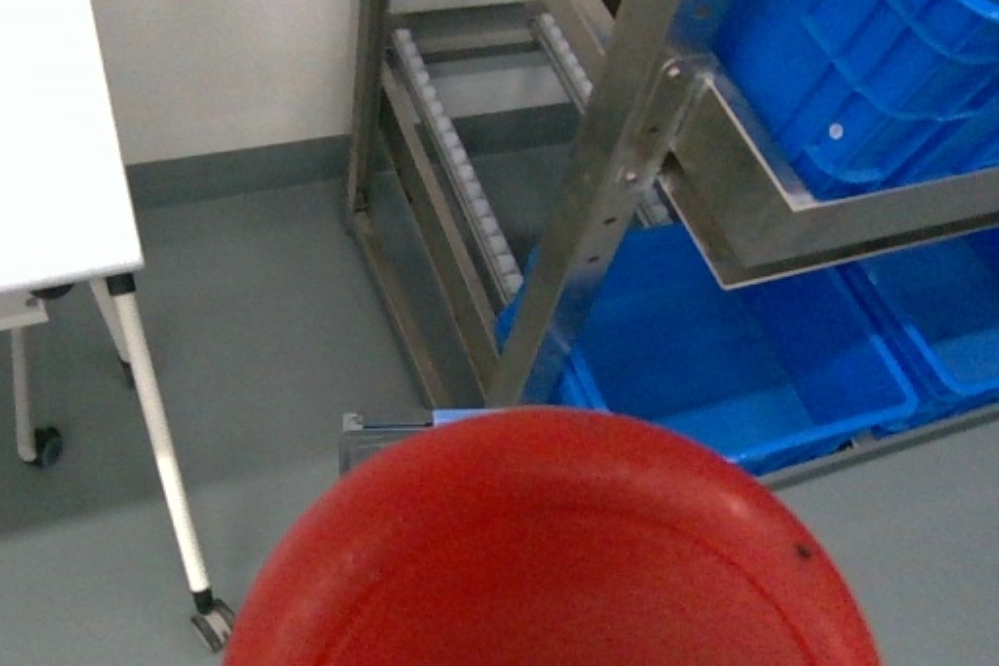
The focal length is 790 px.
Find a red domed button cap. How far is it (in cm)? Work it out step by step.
Pixel: (555, 628)
Endpoints: (242, 610), (859, 610)
Apparent span = 859 - 242 = 617 px
Real span ≈ 5.5 cm
Distance = focal length * real span / apparent span = 790 * 5.5 / 617 = 7.0 cm
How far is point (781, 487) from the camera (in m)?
1.292
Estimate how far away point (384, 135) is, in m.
1.308
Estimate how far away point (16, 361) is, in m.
1.188
